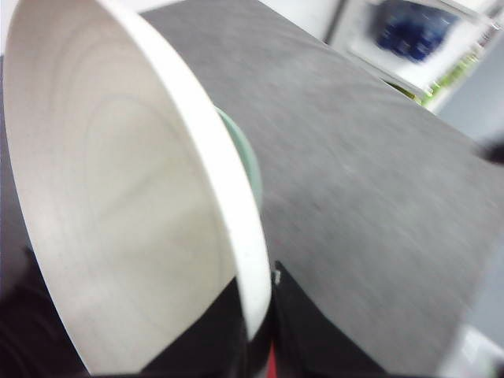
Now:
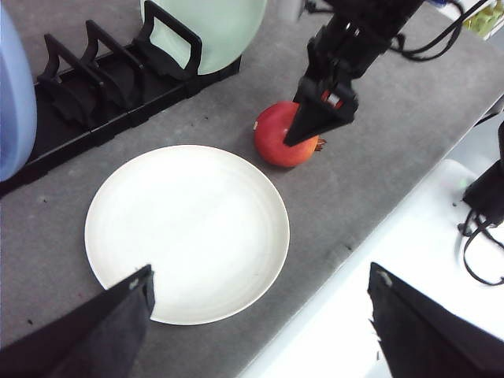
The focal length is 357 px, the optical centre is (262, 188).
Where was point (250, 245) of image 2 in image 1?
out of view
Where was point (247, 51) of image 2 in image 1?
hidden
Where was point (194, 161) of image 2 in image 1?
out of view
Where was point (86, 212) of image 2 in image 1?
out of view
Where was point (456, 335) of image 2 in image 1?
on the gripper
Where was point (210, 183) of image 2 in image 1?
out of view
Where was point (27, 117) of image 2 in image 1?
out of view
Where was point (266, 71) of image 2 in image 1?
hidden
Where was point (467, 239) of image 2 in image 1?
out of view
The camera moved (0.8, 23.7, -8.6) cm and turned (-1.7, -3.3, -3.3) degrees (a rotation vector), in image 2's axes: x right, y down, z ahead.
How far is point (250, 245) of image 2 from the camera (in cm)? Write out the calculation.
Same point in image 1: out of view, so can't triangulate
Depth ~ 38.7 cm
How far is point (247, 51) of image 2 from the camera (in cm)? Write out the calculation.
Same point in image 1: hidden, so can't triangulate
Depth ~ 58.2 cm
